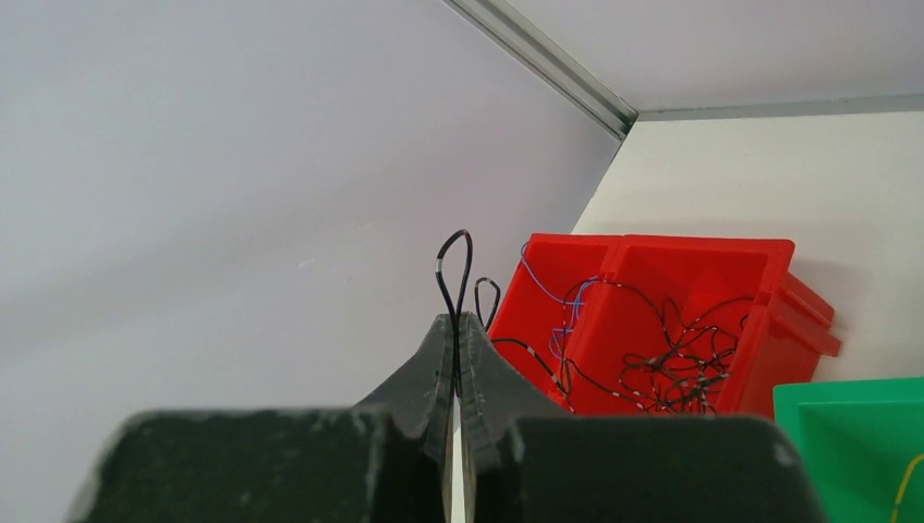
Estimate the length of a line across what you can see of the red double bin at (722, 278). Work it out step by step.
Physical span: about 25.2 cm
Edge pixels: (495, 321), (829, 329)
Span in the image = sqrt((829 - 495)^2 + (329 - 321)^2) = 334 px
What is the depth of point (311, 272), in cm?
51.3
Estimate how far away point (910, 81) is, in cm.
29.8
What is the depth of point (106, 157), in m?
0.430
